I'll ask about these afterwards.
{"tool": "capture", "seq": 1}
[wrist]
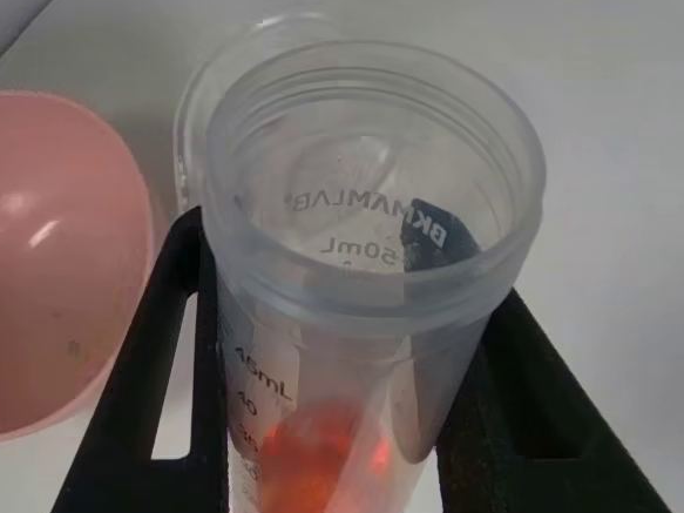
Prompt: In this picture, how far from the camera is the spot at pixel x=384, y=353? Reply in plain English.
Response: Approximately 8.5cm.

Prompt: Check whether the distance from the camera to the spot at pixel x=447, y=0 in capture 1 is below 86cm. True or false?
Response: true

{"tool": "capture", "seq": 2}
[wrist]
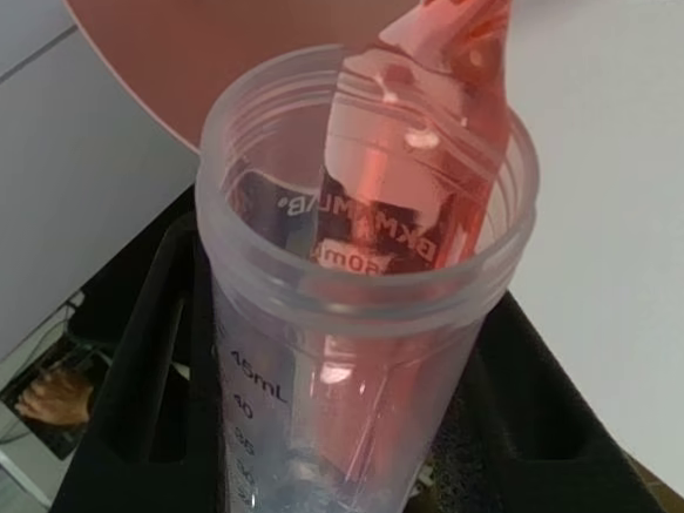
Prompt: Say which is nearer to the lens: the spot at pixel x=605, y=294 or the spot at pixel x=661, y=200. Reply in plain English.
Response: The spot at pixel x=661, y=200 is in front.

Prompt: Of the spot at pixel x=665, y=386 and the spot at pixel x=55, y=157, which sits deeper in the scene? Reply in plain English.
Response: The spot at pixel x=55, y=157 is farther.

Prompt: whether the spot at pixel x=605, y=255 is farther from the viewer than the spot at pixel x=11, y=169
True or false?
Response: false

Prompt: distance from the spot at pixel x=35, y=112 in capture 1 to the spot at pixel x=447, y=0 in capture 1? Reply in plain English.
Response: Best guess: 20.1cm.

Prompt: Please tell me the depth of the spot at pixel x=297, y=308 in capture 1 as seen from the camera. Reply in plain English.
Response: Maybe 8.2cm.

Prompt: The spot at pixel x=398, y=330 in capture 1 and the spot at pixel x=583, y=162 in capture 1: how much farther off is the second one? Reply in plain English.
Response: Looks like 26.2cm.

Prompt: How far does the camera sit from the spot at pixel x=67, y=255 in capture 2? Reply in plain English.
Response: About 61.6cm from the camera.

